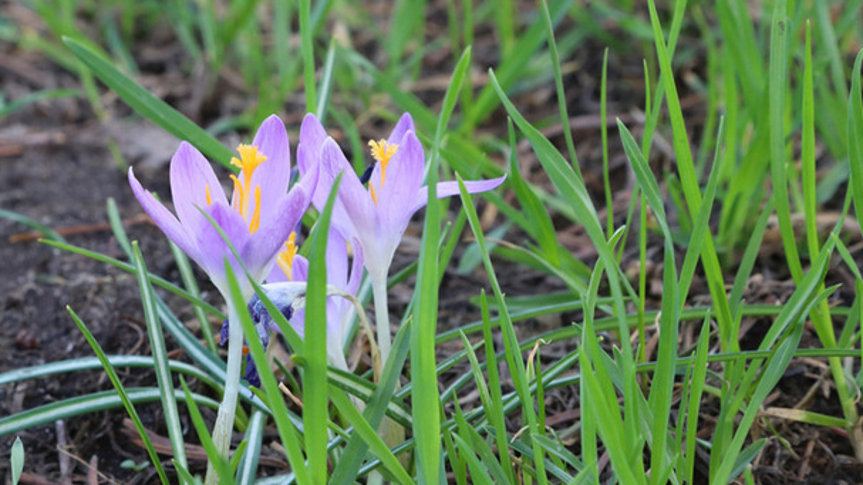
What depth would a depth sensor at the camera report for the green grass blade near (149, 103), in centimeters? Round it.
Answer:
35 centimeters
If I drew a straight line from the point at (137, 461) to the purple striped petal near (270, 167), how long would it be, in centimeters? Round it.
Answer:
9 centimeters
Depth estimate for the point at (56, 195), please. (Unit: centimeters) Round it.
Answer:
47 centimeters
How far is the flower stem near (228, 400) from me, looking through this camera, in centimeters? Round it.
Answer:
30 centimeters
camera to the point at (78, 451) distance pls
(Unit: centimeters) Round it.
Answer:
37 centimeters
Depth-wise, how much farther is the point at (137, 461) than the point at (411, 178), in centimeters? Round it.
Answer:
6 centimeters
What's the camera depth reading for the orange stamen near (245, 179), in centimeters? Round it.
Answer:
30 centimeters
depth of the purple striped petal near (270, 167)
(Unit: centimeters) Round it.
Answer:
30 centimeters
